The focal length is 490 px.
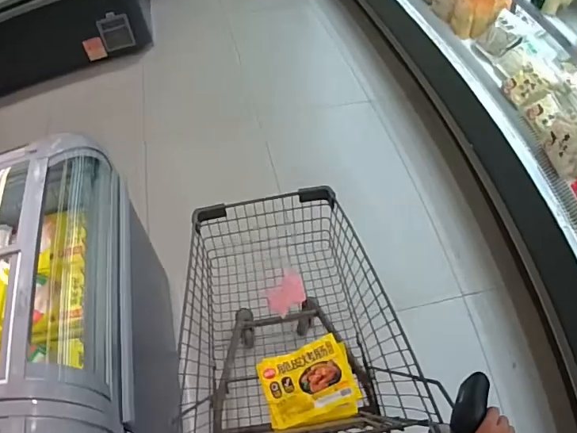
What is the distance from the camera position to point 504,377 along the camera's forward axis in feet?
5.476

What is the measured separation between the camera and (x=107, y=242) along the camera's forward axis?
3.931ft

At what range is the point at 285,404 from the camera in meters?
1.085

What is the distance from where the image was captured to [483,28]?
205.0cm

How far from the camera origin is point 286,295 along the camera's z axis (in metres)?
1.324

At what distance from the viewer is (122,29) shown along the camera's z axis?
286.2cm

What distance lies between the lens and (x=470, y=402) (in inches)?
24.58

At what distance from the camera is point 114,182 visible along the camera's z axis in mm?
1328

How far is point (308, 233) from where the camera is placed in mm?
1336
